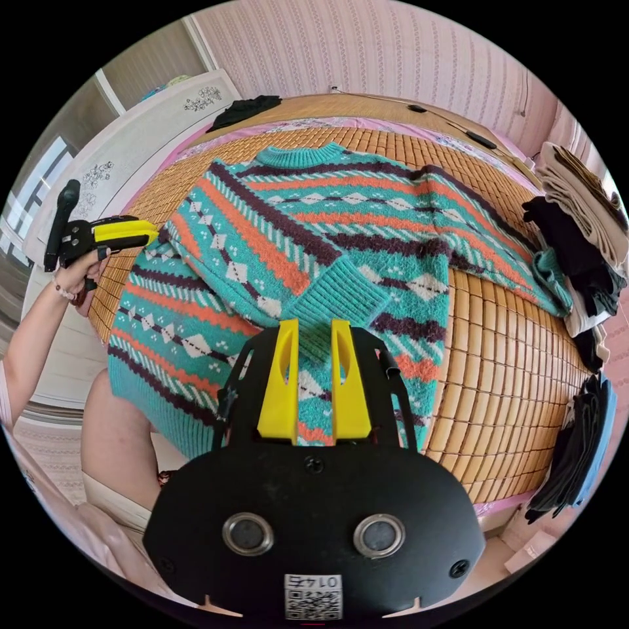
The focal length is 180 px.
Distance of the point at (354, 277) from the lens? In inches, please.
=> 7.9
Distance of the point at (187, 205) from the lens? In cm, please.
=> 30.4
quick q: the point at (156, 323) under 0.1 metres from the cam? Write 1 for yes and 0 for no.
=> 0
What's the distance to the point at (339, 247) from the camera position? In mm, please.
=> 220
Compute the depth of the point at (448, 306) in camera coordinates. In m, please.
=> 0.175
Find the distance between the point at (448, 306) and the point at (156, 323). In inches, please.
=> 16.7
